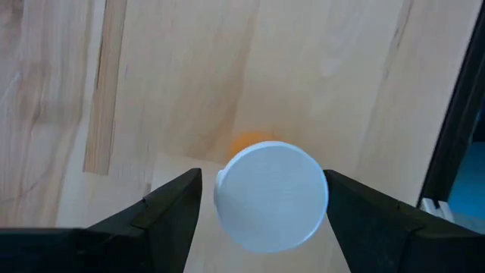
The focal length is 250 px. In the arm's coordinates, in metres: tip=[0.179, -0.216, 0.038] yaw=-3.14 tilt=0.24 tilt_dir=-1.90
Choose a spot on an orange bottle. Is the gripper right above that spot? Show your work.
Orange bottle: pixel (270, 192)
Where the gripper would land: (267, 181)
Offset right in the image: about 0.000 m
Offset up in the image: about -0.002 m
Image right, in the arm's axes = (cos(yaw), sin(yaw)) = (cos(-3.14), sin(-3.14)) = (-1.000, -0.002)
Image up, in the arm's axes = (-sin(yaw), cos(yaw)) = (0.002, -1.000)
Move = offset right * image right + offset up * image up = 0.000 * (-1.000, -0.002) + (-0.002) * (0.002, -1.000) = (0.000, 0.002) m
Target = tip + move = (0.179, -0.216) + (0.000, 0.002) = (0.179, -0.214) m
Distance to move = sqrt(0.000^2 + 0.002^2) = 0.002 m
Lined up (within 0.02 m)? 0.002 < 0.02, so yes
